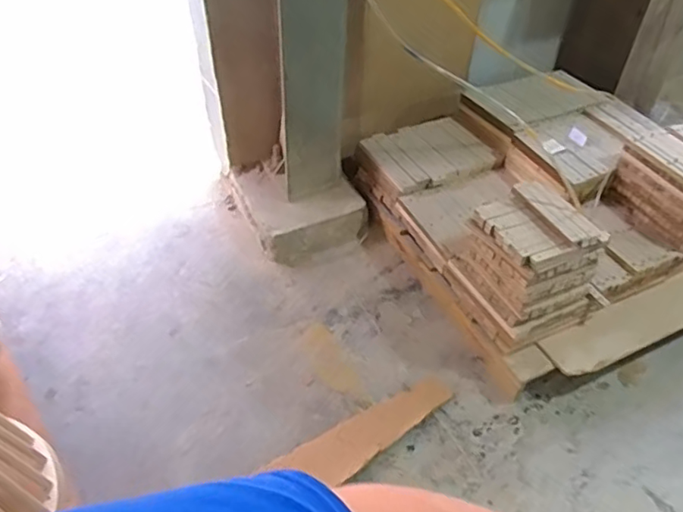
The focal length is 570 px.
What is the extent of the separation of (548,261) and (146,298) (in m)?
1.159

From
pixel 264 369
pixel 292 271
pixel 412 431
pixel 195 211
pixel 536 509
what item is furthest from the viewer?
pixel 195 211

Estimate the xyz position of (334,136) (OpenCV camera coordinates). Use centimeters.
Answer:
(-2.1, -39.7, 191.7)

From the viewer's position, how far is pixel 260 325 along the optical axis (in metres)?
1.751

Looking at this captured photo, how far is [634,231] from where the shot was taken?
1691mm

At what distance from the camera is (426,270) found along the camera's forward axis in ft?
6.040

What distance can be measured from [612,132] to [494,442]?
3.669 ft

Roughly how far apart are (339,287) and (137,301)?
0.609 meters

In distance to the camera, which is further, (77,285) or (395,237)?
(395,237)

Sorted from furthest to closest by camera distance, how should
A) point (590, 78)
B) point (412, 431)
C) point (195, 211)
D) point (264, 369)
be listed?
point (590, 78) → point (195, 211) → point (264, 369) → point (412, 431)

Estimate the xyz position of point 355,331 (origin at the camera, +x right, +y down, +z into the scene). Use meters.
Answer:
(0.043, 0.229, 1.742)

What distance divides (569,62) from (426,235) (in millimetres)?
1219

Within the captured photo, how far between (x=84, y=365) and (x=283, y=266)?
63.7 centimetres

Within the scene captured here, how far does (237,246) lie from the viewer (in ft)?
6.423

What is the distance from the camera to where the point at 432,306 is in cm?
180.0

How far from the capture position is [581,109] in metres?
2.007

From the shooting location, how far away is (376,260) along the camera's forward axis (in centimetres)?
196.4

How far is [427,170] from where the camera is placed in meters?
1.922

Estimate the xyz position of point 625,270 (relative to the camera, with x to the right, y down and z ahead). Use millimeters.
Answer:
(820, 43, 1607)

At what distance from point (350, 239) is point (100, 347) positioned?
853 mm

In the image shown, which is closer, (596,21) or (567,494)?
(567,494)

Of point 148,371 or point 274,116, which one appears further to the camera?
point 274,116

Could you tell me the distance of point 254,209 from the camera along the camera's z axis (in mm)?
2008
